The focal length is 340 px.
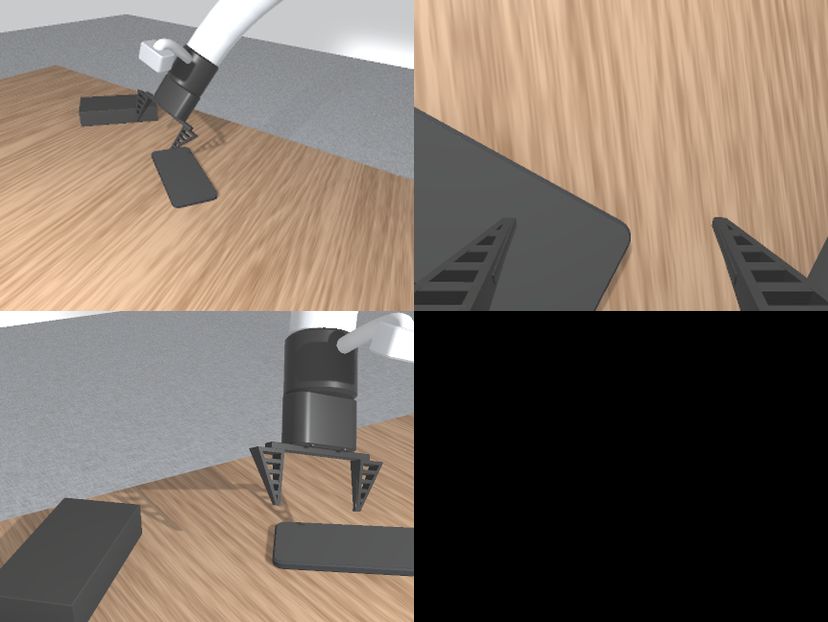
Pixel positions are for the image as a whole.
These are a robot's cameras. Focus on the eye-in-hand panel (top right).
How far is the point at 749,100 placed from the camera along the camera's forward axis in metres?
0.24

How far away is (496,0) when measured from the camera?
0.18m

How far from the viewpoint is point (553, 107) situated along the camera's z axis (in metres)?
0.20

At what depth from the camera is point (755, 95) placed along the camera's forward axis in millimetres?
240

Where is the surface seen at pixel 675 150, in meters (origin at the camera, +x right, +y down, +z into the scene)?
(0.035, -0.003, 0.221)

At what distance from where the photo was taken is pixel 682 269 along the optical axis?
225 mm

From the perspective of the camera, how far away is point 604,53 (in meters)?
0.20

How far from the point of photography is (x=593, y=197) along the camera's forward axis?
205mm

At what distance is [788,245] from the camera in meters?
0.25

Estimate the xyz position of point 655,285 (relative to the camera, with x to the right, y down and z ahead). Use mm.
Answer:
(22, 81, 220)

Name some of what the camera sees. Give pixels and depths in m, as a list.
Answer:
- phone (446, 197): 0.172 m
